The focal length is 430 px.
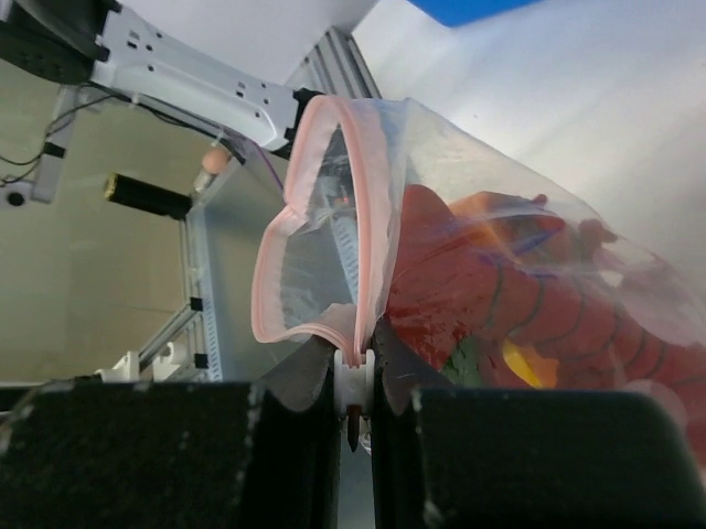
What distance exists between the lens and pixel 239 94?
45.9 cm

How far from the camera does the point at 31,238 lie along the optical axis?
4.619ft

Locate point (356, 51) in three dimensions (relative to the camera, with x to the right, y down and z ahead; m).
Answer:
(0.011, -0.341, 0.700)

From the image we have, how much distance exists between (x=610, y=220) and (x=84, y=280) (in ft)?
5.37

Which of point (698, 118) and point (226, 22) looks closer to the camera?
point (698, 118)

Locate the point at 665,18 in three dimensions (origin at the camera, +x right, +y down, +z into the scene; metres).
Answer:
(0.280, -0.212, 0.373)

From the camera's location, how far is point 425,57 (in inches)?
22.75

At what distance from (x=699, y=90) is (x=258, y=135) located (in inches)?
16.34

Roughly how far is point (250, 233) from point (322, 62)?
0.33 m

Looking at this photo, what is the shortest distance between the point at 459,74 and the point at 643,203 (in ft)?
0.90

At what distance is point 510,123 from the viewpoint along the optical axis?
1.521 feet

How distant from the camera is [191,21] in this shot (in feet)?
2.25

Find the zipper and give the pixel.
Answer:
[373,197]

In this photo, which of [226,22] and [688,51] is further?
[226,22]

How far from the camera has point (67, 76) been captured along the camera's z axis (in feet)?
1.26

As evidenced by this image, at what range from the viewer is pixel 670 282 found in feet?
1.08

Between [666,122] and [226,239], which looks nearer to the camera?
[666,122]

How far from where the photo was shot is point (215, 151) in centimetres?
93.7
